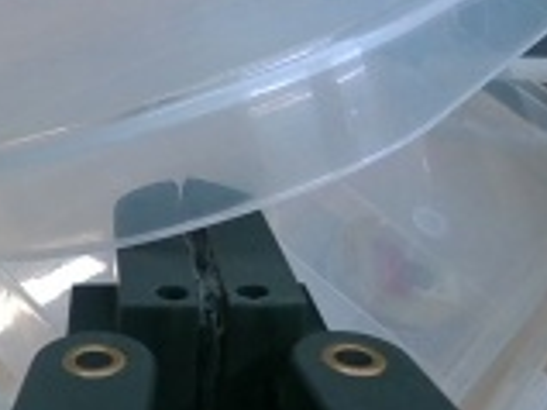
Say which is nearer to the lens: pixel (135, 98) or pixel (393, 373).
Pixel (393, 373)
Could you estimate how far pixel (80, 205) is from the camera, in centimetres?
9.6 cm
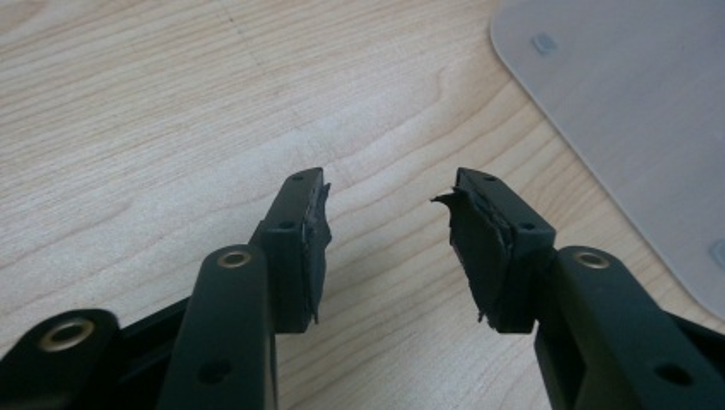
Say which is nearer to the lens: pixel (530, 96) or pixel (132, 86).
Pixel (132, 86)
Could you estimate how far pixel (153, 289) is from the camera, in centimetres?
11.7 cm
